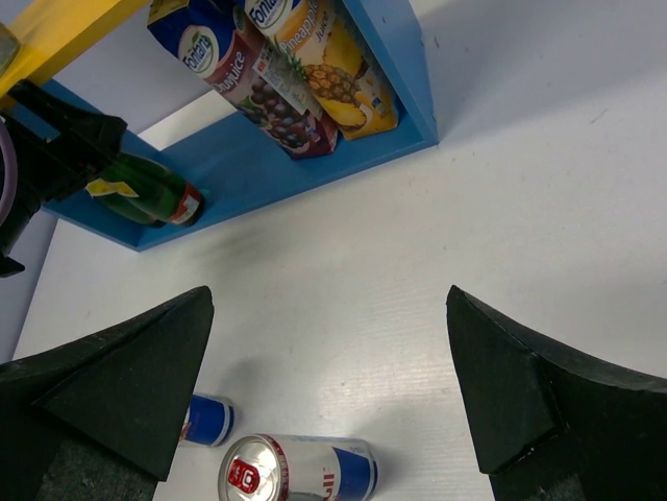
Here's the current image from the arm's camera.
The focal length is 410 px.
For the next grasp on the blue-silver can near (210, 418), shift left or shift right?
I'd say left.

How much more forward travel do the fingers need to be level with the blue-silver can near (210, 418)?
Roughly 5.0 centimeters ahead of the tips.

